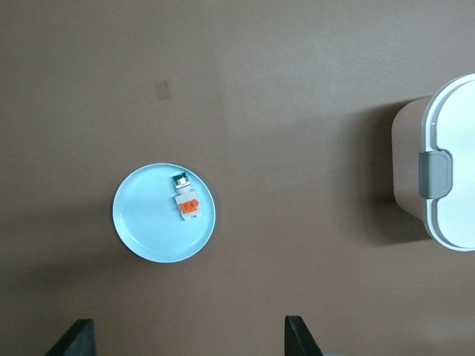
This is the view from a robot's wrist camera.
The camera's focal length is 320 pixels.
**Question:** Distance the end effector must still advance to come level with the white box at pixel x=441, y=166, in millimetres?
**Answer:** 262 millimetres from the fingertips.

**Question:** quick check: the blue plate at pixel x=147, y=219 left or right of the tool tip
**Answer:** The answer is left.

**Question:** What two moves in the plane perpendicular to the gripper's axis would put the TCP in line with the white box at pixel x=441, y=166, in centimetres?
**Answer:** Move the gripper 31.0 centimetres right and 8.7 centimetres up.

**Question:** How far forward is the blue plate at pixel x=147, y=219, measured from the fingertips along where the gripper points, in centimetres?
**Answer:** Roughly 42.7 centimetres.

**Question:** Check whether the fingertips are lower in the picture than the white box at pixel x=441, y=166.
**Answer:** Yes.

